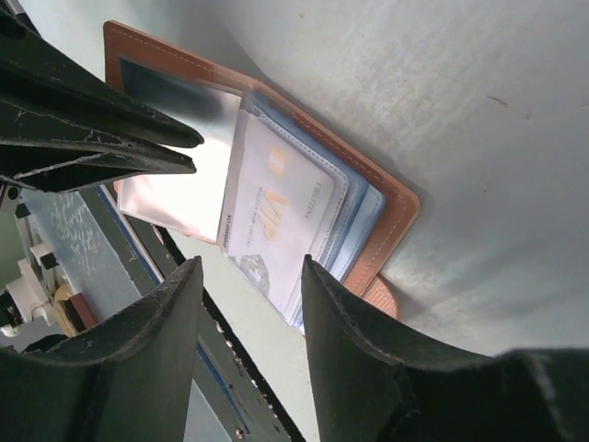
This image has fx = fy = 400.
> How far should the end effector advance along its axis to be level with the card holder at column 131, row 45 (millimetres)? Return JSON.
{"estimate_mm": 94}
> sideways move needed to align with the card holder at column 131, row 45 (millimetres)? Return JSON. Count right as positive.
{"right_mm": -55}
